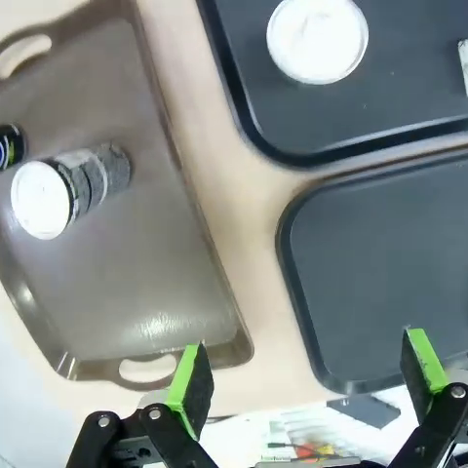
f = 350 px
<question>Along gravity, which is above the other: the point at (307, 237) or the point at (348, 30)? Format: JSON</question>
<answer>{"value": "point at (348, 30)"}</answer>
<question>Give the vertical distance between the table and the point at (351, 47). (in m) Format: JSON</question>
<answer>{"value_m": 0.116}</answer>
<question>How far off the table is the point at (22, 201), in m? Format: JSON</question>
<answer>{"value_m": 0.120}</answer>
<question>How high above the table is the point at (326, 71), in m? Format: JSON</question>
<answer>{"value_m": 0.117}</answer>
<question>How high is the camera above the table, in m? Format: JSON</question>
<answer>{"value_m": 0.303}</answer>
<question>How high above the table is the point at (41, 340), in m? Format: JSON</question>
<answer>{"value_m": 0.020}</answer>
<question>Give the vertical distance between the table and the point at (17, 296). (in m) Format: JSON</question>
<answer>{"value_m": 0.019}</answer>
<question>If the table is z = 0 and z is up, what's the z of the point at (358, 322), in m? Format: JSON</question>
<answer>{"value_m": 0.000}</answer>
